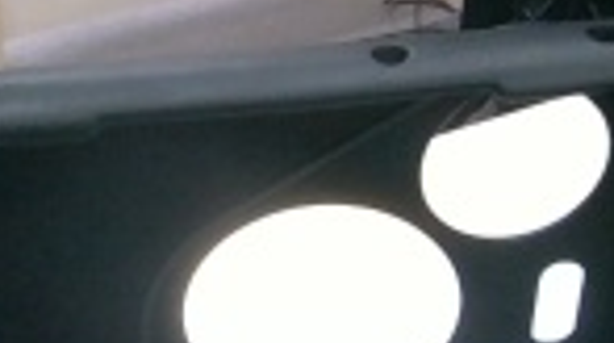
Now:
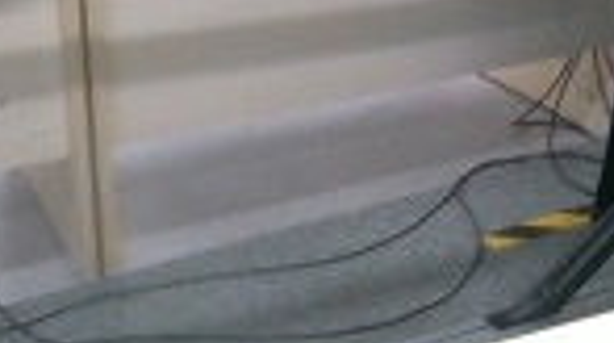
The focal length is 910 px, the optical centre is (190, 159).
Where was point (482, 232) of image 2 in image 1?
hidden
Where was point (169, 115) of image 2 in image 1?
[56, 7]
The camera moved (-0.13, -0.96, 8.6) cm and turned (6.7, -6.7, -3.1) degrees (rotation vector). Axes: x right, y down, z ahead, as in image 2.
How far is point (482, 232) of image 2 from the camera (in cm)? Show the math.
Same point in image 1: hidden, so can't triangulate
Estimated depth ~ 173.1 cm
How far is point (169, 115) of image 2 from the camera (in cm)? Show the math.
Same point in image 1: (56, 7)
Lens distortion: small
Corrected for the turn = (56, 7) rotated by (-6.7, 6.7, 3.1) degrees = (170, 112)
Disparity in y = 112 - 115 = -3 px, too small to triangulate
Estimated depth ~ 150.3 cm
